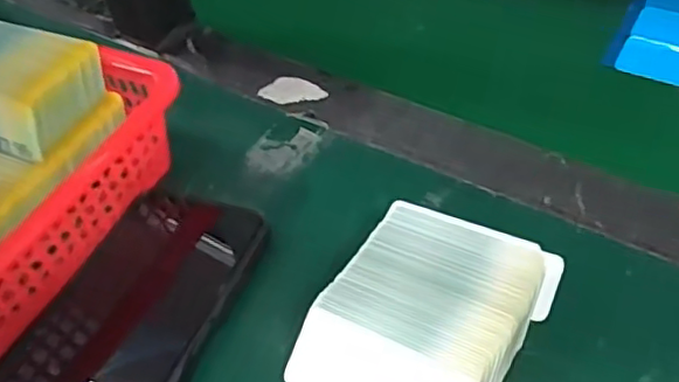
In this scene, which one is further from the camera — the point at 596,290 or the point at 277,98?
the point at 277,98

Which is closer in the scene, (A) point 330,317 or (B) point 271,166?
(A) point 330,317

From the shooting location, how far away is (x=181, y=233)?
39.7cm

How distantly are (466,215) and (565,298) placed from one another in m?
0.07

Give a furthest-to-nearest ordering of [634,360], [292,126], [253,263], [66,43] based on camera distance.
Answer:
[292,126] → [66,43] → [253,263] → [634,360]

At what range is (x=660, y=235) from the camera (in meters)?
0.32

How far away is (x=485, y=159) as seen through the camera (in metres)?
0.36

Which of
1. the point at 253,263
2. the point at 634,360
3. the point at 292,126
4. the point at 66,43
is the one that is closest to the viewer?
the point at 634,360

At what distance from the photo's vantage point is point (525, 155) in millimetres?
363

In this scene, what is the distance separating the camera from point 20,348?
0.34 metres

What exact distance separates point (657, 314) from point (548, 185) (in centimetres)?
8.8

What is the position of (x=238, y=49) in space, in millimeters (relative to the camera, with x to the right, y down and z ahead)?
(-72, -103, 478)

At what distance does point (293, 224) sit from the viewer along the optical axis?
361 mm

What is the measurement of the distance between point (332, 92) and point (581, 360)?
0.23m

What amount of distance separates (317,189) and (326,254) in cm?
4.5

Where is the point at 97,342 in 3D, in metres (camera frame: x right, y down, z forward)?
(-0.125, 0.079, 0.372)

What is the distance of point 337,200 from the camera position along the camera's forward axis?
1.200 feet

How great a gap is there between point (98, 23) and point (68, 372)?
11.05 inches

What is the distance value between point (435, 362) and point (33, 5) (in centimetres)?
49.1

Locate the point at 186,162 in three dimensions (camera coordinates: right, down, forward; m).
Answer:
(-0.089, -0.018, 0.399)

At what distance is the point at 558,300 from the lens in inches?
11.87

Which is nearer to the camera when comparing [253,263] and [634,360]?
[634,360]

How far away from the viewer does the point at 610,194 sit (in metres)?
0.34
